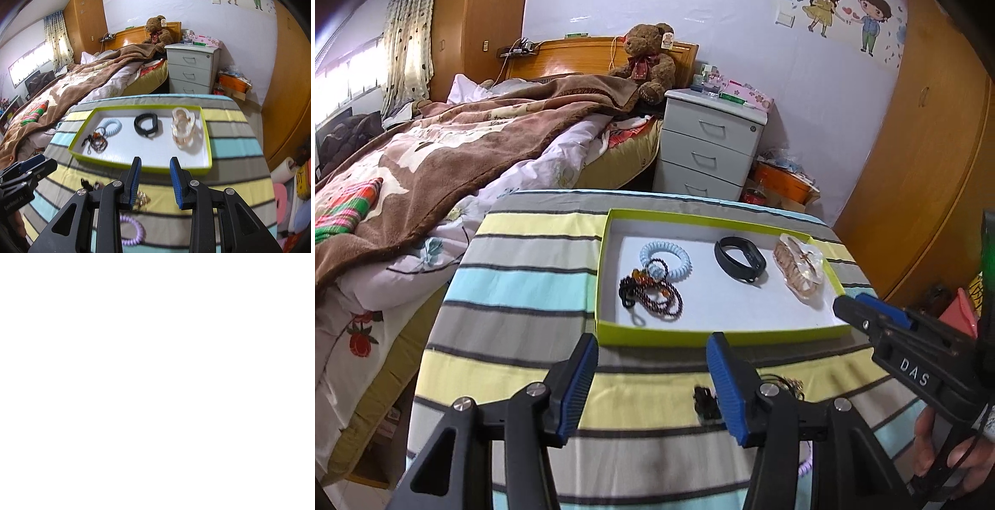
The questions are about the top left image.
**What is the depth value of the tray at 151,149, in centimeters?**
22.7

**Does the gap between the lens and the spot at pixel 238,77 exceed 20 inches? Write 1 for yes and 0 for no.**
1

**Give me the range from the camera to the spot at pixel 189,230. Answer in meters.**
0.122

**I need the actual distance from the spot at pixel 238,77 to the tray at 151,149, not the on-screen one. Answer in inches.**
46.2

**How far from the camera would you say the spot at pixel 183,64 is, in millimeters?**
839

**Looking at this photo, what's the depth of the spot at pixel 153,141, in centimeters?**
24.1

